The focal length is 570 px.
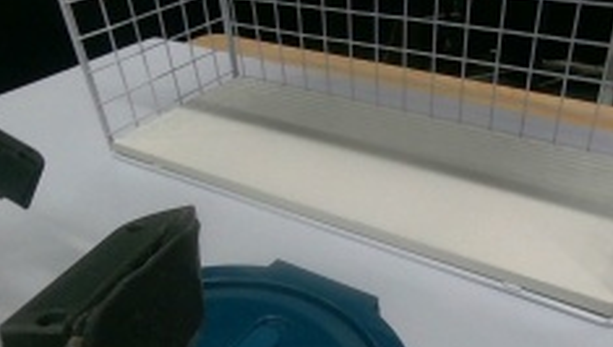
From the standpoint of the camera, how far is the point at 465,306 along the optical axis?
30.1cm

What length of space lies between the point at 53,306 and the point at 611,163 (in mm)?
403

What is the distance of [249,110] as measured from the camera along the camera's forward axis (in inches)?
20.06

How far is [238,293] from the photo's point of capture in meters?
0.228

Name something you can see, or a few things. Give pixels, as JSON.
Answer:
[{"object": "white wire basket shelf", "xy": [410, 58]}]

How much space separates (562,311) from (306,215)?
0.173 m

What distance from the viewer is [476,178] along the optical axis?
38.4 centimetres

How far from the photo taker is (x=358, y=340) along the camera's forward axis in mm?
199

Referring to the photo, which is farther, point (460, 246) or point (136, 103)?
point (136, 103)

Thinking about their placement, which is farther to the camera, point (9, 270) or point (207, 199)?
point (207, 199)

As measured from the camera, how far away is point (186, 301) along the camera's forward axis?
87mm

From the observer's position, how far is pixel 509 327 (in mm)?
284

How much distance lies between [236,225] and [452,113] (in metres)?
0.216

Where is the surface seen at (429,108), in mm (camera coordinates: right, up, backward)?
(108, 57, -493)

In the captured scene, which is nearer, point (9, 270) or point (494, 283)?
point (494, 283)

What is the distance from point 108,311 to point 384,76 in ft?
1.709

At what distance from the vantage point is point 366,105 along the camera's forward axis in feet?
1.646

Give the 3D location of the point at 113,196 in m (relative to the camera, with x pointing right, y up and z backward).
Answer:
(-0.139, -0.018, -0.433)
